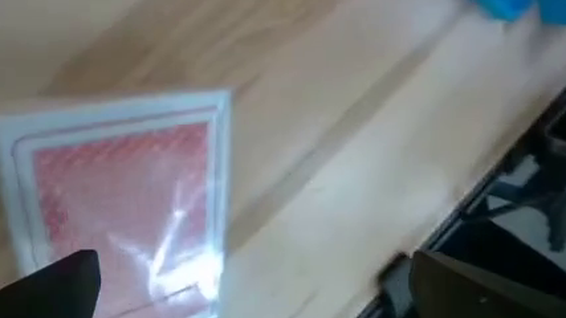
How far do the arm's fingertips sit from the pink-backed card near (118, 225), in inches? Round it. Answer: 2 in
